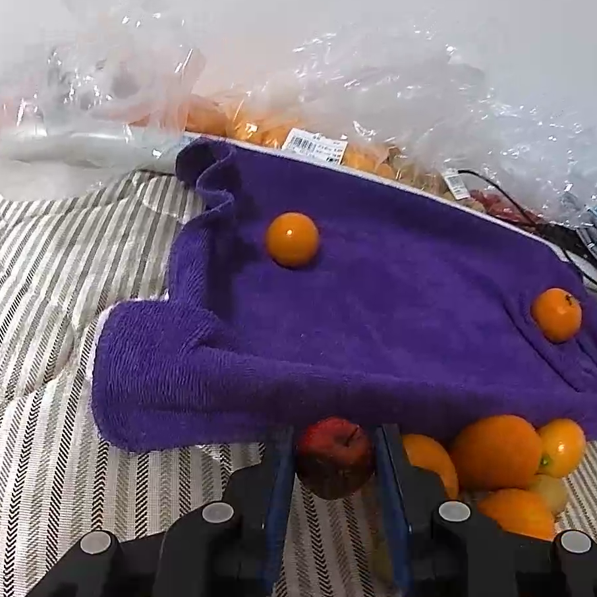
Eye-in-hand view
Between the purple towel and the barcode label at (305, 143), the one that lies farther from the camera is the barcode label.
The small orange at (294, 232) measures 3.1 cm across.
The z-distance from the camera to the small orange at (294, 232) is 22.5 cm.
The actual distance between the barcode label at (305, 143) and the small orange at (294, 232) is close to 17.5 cm.
